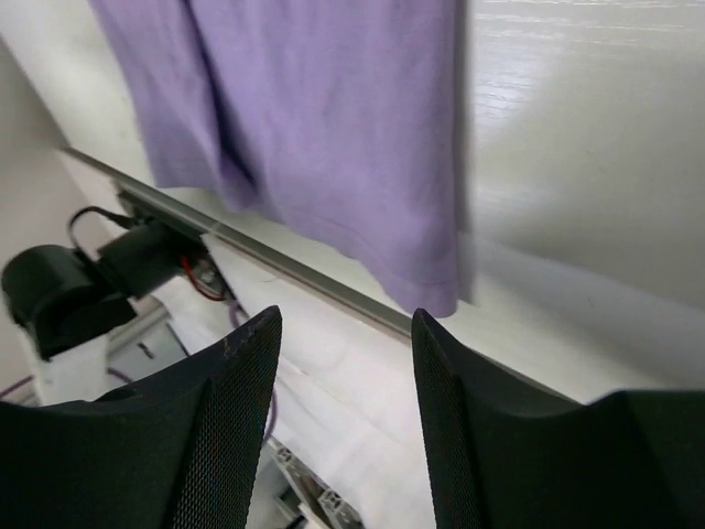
1. closer one? point x=674, y=104 / point x=291, y=73
A. point x=674, y=104
B. point x=291, y=73
A
2. What's the z-distance of point x=246, y=472 from the camera?
A. 11 centimeters
B. 20 centimeters
A
3. Checking: how far is point x=573, y=122 from my camera right now?
A. 11 centimeters
B. 8 centimeters
A
4. At what distance from the camera does point x=318, y=459 appear?
A. 60 centimeters
B. 30 centimeters
A
5. Find the distance between point x=66, y=200 and the camera.
A. 102 centimeters
B. 62 centimeters
C. 170 centimeters
B
6. Checking: how far is point x=560, y=186 from my camera right now?
A. 6 centimeters
B. 13 centimeters
B
7. Please determine how far apart point x=66, y=200 and point x=246, y=472 are.
A. 32 centimeters
B. 46 centimeters
C. 66 centimeters
C
8. Estimate the true distance between point x=674, y=104 and point x=573, y=122. Roughly is fine.
2 centimeters
